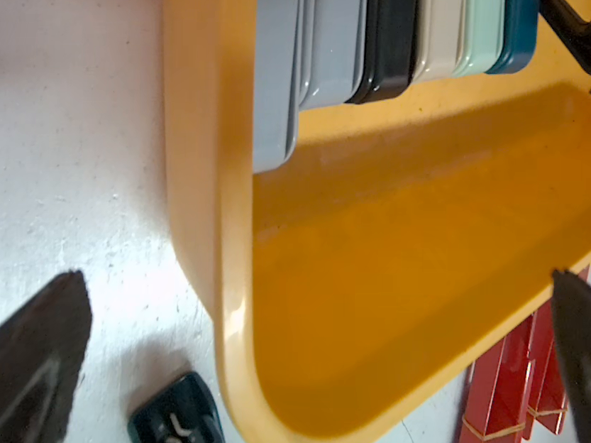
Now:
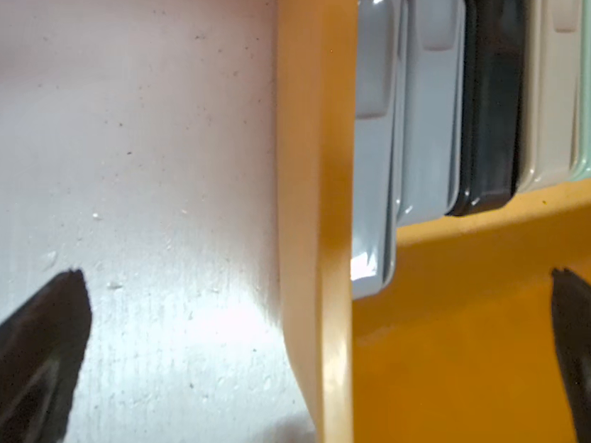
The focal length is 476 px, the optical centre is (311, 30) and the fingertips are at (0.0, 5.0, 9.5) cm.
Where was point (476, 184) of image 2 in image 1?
[378, 71]
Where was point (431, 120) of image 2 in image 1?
[339, 0]
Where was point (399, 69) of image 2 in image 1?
out of view
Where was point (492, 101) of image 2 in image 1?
out of view
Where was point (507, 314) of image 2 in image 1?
[388, 213]
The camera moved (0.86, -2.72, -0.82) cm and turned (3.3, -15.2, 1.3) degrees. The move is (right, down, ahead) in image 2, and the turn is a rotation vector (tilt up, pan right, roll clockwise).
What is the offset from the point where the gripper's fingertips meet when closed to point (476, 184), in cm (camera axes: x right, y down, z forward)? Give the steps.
Same point in image 1: (378, 71)
Lens distortion: small, but non-square pixels can throw off triangulation
Depth by eye ≈ 16.3 cm
Right of the camera ≈ 5.7 cm
Down from the camera ≈ 4.9 cm
From the fingertips = (right, down, depth) - fingertips = (5.7, 4.9, 16.3) - (0.0, 5.0, 9.5) = (5.7, -0.1, 6.8) cm
Between the fingers? no
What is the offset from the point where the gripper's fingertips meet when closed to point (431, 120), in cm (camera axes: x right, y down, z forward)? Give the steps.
Same point in image 1: (339, 0)
Lens distortion: small, but non-square pixels can throw off triangulation
Depth by eye ≈ 15.1 cm
Right of the camera ≈ 3.8 cm
Down from the camera ≈ 2.7 cm
From the fingertips = (right, down, depth) - fingertips = (3.8, 2.7, 15.1) - (0.0, 5.0, 9.5) = (3.8, -2.3, 5.6) cm
Between the fingers? no
